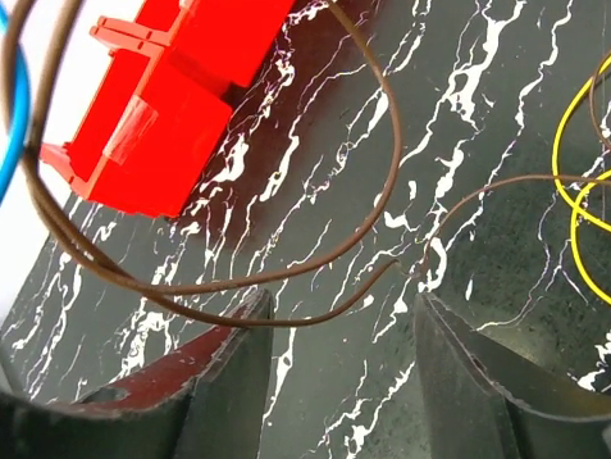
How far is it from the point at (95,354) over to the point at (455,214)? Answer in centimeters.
I'd say 33.5 centimeters.

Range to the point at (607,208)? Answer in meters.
Roughly 0.213 meters from the viewpoint.

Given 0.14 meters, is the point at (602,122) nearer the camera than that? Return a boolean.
False

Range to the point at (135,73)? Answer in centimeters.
It's about 49.7 centimeters away.

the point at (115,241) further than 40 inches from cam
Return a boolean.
False

